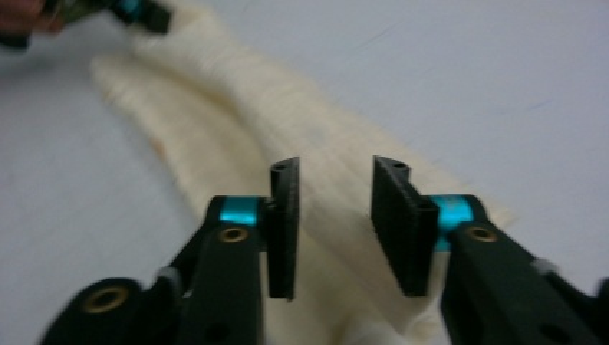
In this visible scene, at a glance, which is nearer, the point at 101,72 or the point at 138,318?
the point at 138,318

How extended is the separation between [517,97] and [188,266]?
0.223m

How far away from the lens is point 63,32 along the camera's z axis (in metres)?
0.315

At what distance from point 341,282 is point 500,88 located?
175 mm

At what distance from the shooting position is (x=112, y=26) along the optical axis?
1.032ft

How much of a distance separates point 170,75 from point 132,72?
4.6 cm

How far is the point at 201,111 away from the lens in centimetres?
21.4

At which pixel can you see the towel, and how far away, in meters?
(237, 122), 0.203 meters

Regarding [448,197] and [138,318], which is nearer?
[138,318]

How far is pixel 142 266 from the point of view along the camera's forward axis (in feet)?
0.488

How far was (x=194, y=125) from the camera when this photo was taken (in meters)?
0.205

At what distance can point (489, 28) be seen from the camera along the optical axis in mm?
254

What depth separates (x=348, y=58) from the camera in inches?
9.60

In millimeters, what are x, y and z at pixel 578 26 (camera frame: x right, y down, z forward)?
(216, -114, 245)

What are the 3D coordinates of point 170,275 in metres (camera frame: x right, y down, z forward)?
(-0.026, 0.020, 0.061)

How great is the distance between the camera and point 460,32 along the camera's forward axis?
254 mm

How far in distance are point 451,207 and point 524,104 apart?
0.549 ft

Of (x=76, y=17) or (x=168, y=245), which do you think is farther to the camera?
(x=76, y=17)
